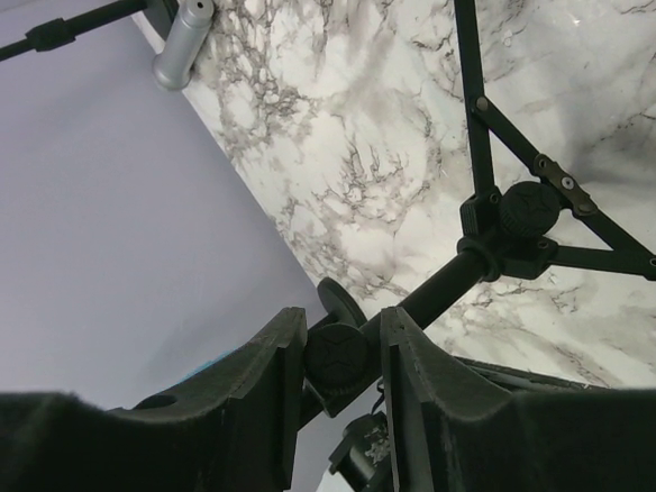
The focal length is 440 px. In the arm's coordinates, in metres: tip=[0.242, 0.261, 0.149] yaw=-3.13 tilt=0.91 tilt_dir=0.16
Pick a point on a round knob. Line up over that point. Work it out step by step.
Round knob: at (338, 360)
Going straight down, the gripper lands at: (344, 319)
Error right in the picture ≈ 0.010 m
Error up in the picture ≈ -0.001 m
Picture right, in the arm's axes = (cos(yaw), sin(yaw)) = (cos(-3.13), sin(-3.13)) = (-1.000, -0.012)
Picture up, in the arm's axes = (-sin(yaw), cos(yaw)) = (0.012, -1.000)
Move = error right × picture right + error up × picture up = 0.010 × (-1.000, -0.012) + (-0.001) × (0.012, -1.000) = (-0.010, 0.001) m
Goal = tip + move = (0.242, 0.261) + (-0.010, 0.001) = (0.232, 0.262) m
Distance to move = √((-0.010)² + 0.001²) = 0.010 m
Lined up to begin with (within 0.02 m)? 0.010 < 0.02, so yes
